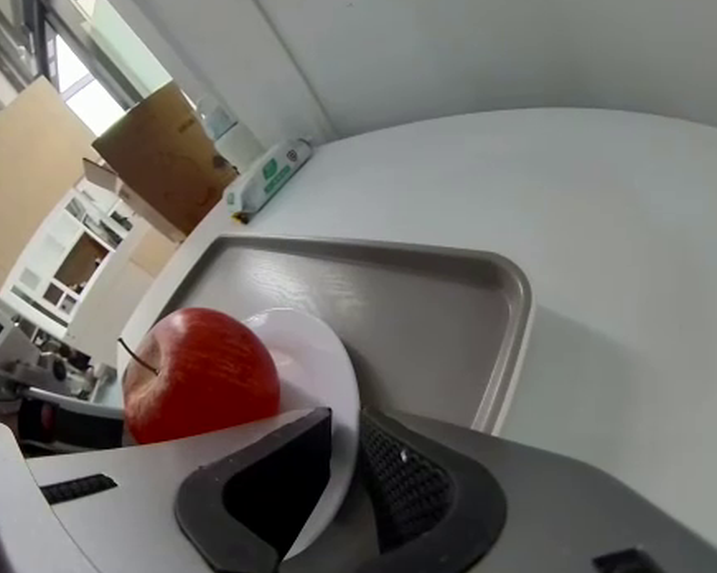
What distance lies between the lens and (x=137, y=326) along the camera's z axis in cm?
40.7

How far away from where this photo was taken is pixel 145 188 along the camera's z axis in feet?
1.874

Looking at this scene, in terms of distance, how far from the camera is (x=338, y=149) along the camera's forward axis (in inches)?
15.95

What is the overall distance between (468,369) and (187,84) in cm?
88.8

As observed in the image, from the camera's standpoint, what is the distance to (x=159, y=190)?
604 mm

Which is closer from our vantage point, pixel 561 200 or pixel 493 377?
pixel 493 377

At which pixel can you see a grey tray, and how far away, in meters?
(467,316), 0.131 meters

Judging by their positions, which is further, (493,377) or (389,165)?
(389,165)

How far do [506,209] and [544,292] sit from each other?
3.03 inches

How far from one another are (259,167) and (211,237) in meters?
0.185

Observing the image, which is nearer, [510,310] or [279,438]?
[279,438]

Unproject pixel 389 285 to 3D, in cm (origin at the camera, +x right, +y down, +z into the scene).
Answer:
(2.1, -0.1, 16.5)

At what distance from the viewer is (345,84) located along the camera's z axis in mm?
420

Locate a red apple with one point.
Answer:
(201,374)

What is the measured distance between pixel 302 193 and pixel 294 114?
0.331 metres

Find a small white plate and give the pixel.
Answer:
(328, 363)

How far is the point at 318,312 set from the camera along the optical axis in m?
0.183

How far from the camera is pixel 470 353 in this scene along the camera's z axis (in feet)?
0.398

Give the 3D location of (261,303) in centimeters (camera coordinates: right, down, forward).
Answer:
(-9.0, 1.6, 22.1)

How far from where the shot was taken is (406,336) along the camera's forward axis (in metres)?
0.143
